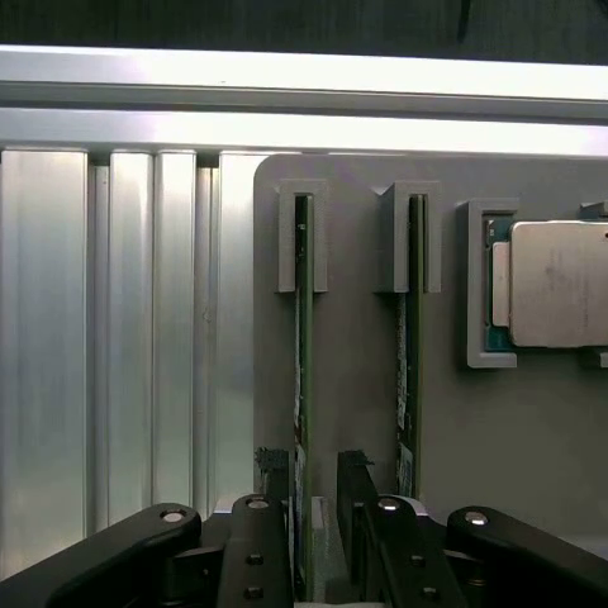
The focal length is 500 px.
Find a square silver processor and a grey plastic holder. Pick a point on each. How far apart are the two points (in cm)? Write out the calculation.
Square silver processor: pixel (565, 262), depth ~ 16.7 cm
Grey plastic holder: pixel (291, 189), depth ~ 15.9 cm
Offset in the image plane ~ 9.5 cm
Depth offset = 16.7 - 15.9 = 0.8 cm
Total distance = sqrt(offset in the image plane**2 + depth offset**2) = sqrt(9.5**2 + 0.8**2) = 9.5 cm
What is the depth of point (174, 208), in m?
0.188
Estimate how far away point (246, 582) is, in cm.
7.8
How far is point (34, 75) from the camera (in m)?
0.181
